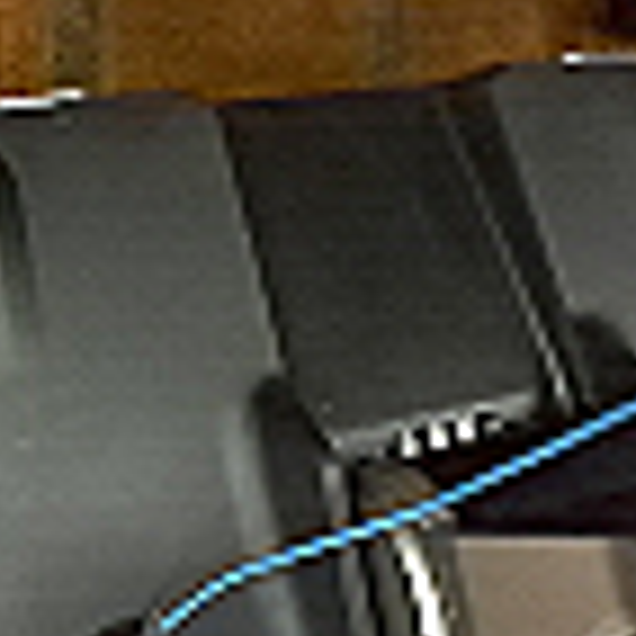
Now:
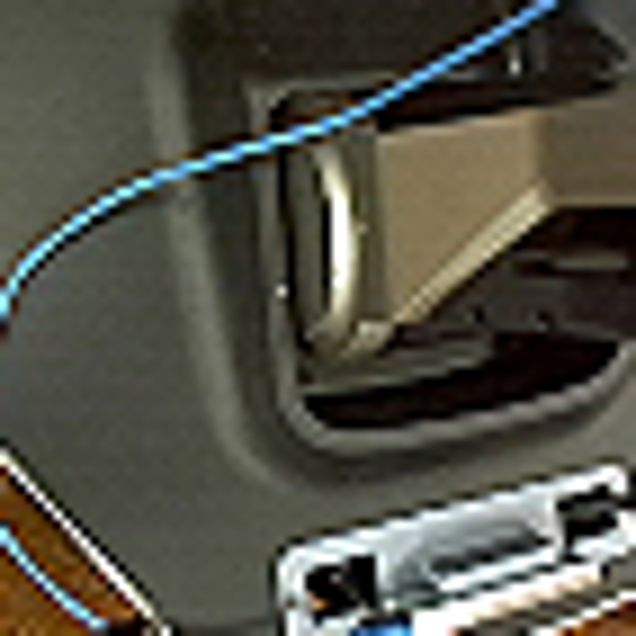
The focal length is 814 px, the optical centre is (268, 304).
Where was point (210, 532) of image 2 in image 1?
out of view
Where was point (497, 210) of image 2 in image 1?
[584, 626]
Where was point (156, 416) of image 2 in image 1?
out of view
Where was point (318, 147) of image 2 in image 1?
[395, 538]
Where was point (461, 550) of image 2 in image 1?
out of view
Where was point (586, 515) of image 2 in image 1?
out of view
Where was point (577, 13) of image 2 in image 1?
[613, 334]
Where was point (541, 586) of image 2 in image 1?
out of view
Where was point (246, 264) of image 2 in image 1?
out of view
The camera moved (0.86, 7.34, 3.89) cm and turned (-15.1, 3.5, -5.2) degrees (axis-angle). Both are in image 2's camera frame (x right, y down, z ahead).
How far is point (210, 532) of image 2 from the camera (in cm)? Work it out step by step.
Match in image 1: out of view, so can't triangulate
Depth ≈ 39.9 cm
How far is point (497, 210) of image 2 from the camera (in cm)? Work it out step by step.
Match in image 1: (584, 626)
Lens distortion: small
Without the rotation = (584, 626) rotated by (15.1, -3.5, 5.2) degrees = (491, 415)
Disparity in y = 415 - 210 = 205 px
Pixels from centre = 415 - 304 = 111 px
Depth = (focal length * move down - pixels from centre * move ahead) / disparity = (814 * 7.34 - 111 * 3.89) / 205 = (5974.76 - 431.79) / 205 = 5542.97 / 205 = 27.0 cm
